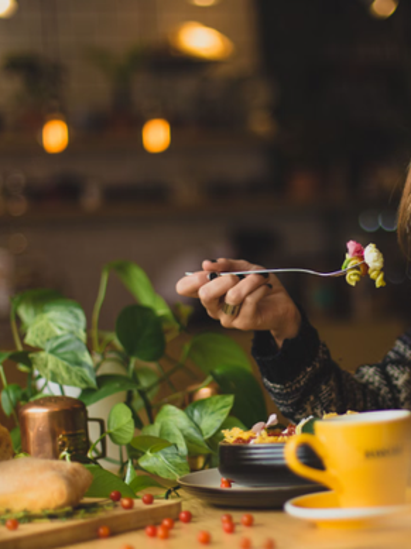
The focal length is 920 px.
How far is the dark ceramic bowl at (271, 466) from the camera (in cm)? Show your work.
Edges: (218, 464), (323, 464)
Actual span ~ 9.2 cm
Apparent span = 323 - 218 = 105 px
Distance from the camera = focal length * actual span / apparent span = 920 * 9.2 / 105 = 80.6 cm
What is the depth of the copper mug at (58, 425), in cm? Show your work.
Edges: (19, 419), (90, 419)
Actual span ~ 7.8 cm
Apparent span = 90 - 19 = 71 px
Distance from the camera = focal length * actual span / apparent span = 920 * 7.8 / 71 = 101.1 cm
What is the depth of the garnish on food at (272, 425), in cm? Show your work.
Edges: (223, 442), (357, 412)
Actual span ~ 13.6 cm
Apparent span = sqrt((357 - 223)**2 + (442 - 412)**2) = 137 px
Distance from the camera = focal length * actual span / apparent span = 920 * 13.6 / 137 = 91.3 cm
